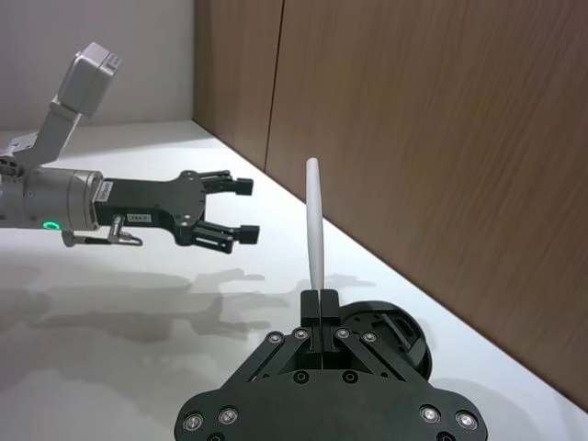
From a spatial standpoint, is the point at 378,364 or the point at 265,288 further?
the point at 265,288

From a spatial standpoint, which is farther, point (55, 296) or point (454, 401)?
point (55, 296)

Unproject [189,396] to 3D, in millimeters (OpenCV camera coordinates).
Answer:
(-97, 161, 327)

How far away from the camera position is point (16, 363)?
13.04 inches

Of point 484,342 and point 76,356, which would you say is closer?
point 76,356

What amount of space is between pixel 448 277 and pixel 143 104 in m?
0.815

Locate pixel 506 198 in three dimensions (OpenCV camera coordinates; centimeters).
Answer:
(23.0, -2.4, 39.0)

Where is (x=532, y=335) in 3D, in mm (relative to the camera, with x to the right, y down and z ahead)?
(268, 131, 405)

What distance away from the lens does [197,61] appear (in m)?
0.868

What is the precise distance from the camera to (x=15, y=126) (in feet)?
2.469

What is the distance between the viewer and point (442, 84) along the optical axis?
0.416 meters

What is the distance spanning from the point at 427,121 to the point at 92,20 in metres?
0.724

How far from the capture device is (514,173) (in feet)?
1.238

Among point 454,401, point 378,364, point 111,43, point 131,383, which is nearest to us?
point 454,401

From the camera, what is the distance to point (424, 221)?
482 millimetres

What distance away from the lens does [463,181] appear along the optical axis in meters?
0.424

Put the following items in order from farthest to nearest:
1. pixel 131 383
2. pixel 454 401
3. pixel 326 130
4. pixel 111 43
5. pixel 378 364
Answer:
pixel 111 43 → pixel 326 130 → pixel 131 383 → pixel 378 364 → pixel 454 401

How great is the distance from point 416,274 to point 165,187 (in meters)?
0.355

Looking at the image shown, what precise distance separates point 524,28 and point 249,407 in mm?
408

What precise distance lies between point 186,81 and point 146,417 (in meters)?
0.846

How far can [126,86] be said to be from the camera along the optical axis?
0.855 metres

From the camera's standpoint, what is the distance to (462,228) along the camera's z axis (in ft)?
1.443

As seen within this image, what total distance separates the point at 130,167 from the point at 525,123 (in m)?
0.620
